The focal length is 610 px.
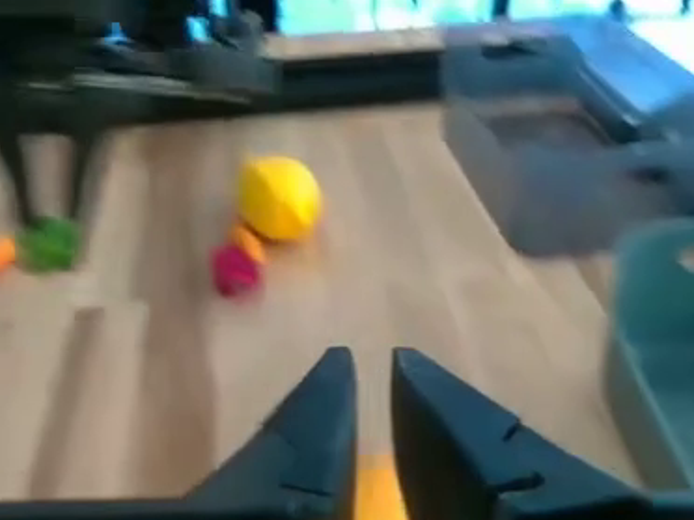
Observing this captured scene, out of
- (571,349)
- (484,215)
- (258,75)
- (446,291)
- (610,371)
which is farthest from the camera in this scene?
(484,215)

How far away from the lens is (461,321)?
1.142 feet

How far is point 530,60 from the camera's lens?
50.0 centimetres

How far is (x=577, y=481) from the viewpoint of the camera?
0.06 metres

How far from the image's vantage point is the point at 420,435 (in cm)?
8.4

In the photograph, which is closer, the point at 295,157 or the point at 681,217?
the point at 681,217

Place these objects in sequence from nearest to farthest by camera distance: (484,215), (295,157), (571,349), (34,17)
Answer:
(34,17), (571,349), (484,215), (295,157)

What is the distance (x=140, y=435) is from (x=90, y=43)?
0.591 feet

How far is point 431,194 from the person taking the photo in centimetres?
44.1

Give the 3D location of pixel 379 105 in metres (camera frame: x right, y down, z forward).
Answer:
(0.029, -0.137, 0.542)

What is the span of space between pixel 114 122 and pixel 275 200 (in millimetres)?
148

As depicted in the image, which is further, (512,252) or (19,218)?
(512,252)

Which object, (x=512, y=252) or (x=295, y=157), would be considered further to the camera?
(x=295, y=157)

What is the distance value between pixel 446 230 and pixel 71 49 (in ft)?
0.85

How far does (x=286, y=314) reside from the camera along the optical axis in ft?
1.16

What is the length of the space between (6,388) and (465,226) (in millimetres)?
293

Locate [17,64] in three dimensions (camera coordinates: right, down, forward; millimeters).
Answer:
(-121, -72, 219)

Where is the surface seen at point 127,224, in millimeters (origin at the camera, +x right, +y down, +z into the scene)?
(-153, -25, 417)

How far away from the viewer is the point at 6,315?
0.35 m

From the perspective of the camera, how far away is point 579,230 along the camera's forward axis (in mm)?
374

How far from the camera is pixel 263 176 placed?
1.256 ft

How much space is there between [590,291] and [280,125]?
286 millimetres

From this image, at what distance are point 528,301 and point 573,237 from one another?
53mm
